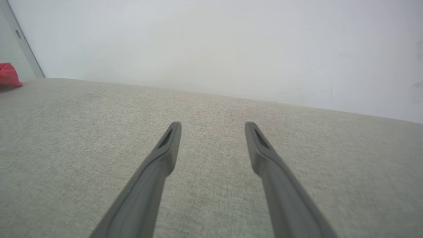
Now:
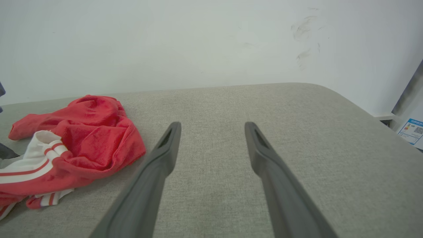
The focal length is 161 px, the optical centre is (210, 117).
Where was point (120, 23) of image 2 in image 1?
[191, 8]
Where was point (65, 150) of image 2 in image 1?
moved
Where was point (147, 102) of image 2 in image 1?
[210, 111]
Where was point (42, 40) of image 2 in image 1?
[108, 17]
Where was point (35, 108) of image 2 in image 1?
[81, 88]
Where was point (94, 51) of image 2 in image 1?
[156, 37]
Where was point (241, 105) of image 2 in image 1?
[364, 151]
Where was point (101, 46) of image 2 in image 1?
[165, 32]
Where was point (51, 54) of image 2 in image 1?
[114, 34]
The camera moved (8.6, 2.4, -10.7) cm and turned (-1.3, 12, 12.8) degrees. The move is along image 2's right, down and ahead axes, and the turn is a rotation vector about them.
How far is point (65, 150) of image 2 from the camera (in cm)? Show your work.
Match in image 1: it moved, so can't triangulate
Estimated depth ≈ 16.6 cm
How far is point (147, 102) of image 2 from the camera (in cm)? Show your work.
Match in image 1: (210, 111)
Lens distortion: small
Without the rotation = (210, 111) rotated by (1.3, -12, -12.8) degrees = (174, 111)
Disparity in x = 174 − 147 = 27 px
Pixels from centre = 174 − 210 = -36 px
Depth = (focal length × move right − pixels from centre × move ahead) / disparity = (161 × 8.6 − (-36) × (-10.7)) / 27 = (1384.6 − 385.2) / 27 = 999.4 / 27 = 37.0 cm
